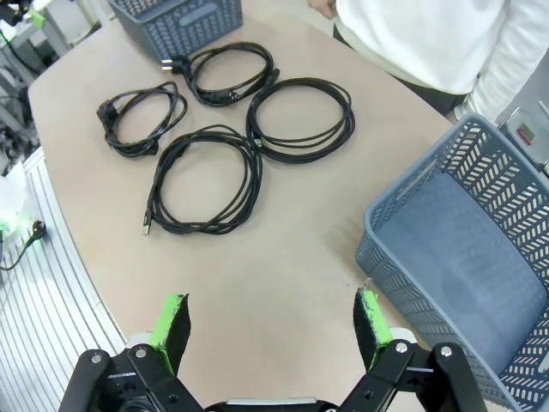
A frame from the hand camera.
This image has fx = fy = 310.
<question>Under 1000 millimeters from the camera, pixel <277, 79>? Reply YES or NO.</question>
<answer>YES</answer>
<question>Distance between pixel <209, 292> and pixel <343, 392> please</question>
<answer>212 millimeters</answer>
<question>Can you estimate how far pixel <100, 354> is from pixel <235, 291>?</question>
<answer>306 millimeters</answer>
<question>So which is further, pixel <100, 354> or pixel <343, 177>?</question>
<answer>Pixel <343, 177></answer>
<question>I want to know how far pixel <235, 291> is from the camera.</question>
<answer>384 millimeters</answer>
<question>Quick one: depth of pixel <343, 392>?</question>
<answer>327 millimeters</answer>
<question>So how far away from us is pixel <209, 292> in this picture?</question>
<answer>386 millimeters</answer>
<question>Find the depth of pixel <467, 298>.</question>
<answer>347 millimeters</answer>
